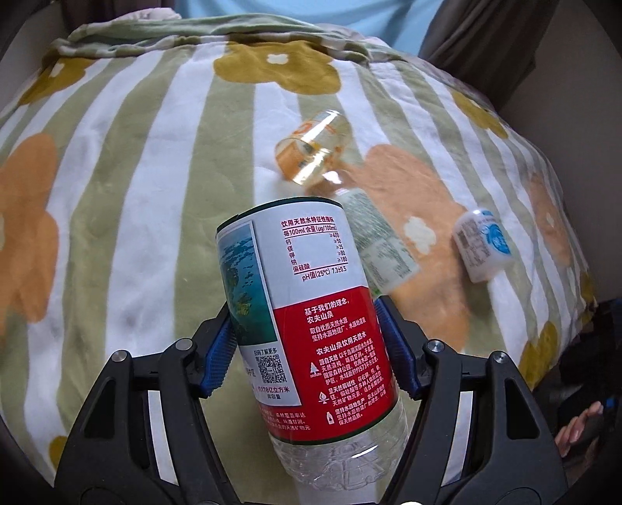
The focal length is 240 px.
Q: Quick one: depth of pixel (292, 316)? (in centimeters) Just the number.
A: 7.3
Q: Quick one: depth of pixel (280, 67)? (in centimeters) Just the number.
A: 34.7
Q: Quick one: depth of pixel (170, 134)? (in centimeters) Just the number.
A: 22.8
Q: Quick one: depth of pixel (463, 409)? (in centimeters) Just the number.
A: 16.6
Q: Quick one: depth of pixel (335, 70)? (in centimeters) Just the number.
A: 38.0
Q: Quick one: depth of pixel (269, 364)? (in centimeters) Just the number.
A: 7.3
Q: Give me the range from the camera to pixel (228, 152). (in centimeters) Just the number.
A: 24.0
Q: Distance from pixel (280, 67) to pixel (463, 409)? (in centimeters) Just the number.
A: 56.8
